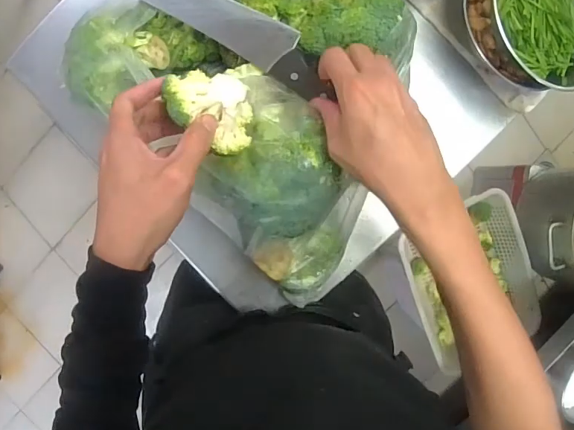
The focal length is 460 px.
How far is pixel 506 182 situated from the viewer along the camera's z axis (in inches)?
49.45

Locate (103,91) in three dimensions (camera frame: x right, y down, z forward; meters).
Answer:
(-0.187, -0.134, 0.440)

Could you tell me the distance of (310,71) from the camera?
0.42 meters

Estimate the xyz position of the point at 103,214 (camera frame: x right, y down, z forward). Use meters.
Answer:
(-0.129, -0.003, 0.307)

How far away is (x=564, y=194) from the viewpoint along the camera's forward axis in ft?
2.96

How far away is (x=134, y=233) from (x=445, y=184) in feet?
0.75

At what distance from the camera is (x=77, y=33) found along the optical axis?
1.407 ft

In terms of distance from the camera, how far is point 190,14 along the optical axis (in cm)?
44.3

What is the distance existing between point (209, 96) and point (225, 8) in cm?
14.9

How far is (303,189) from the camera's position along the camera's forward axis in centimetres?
39.5

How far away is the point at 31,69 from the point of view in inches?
22.92

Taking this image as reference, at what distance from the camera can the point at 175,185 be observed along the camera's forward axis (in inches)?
11.85

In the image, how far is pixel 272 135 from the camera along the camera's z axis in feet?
1.31

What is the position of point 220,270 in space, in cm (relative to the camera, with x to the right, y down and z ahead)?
(-8.4, 7.0, 57.9)
